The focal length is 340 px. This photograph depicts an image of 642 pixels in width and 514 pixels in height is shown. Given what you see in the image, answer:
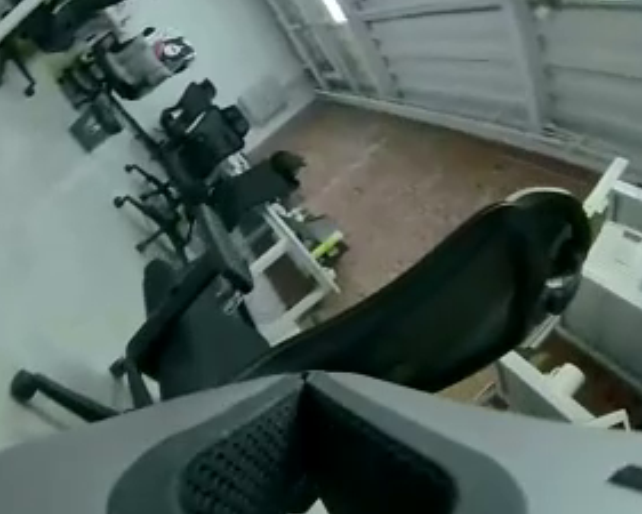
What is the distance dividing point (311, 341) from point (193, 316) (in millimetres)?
274

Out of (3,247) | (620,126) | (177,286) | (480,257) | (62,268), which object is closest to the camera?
(480,257)

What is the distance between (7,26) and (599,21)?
115.88 inches

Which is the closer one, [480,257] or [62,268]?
[480,257]

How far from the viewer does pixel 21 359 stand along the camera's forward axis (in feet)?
2.160

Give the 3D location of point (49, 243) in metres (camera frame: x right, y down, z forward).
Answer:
(-0.970, -0.027, 1.036)

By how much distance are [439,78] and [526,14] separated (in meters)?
1.352

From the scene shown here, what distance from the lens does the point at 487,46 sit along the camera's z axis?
7.329ft

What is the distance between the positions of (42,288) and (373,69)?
363.7 centimetres

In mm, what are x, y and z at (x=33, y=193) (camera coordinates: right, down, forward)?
(-1148, -229, 1108)

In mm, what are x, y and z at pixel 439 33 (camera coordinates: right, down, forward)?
(1043, -1885, 2510)

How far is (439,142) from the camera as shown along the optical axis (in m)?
2.834

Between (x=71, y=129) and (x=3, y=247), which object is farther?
(x=71, y=129)

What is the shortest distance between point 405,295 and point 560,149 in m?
2.297

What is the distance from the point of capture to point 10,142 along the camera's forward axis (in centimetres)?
111.6

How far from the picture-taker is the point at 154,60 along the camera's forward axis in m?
2.490

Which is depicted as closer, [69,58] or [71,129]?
[71,129]

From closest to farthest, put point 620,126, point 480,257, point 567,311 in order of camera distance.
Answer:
point 480,257 < point 567,311 < point 620,126

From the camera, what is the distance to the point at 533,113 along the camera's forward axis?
6.947ft

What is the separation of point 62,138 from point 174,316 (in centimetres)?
190.8

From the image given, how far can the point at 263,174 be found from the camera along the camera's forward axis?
2.245 meters

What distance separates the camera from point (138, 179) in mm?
2646

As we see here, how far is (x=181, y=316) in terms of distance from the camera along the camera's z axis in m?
0.576
